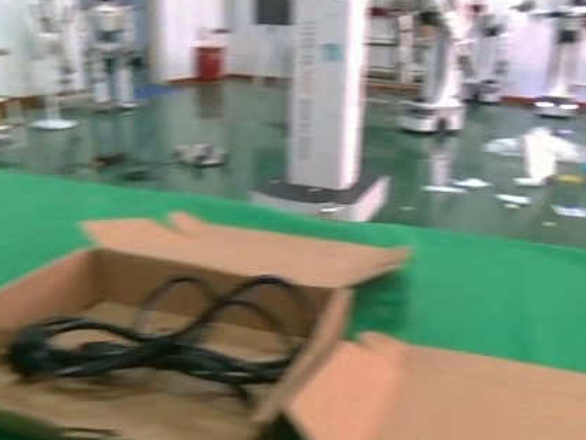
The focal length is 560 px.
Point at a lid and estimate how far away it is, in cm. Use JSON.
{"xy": [314, 263], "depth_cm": 57.1}
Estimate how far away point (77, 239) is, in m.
0.67
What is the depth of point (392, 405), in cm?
36.2
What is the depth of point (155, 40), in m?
6.38
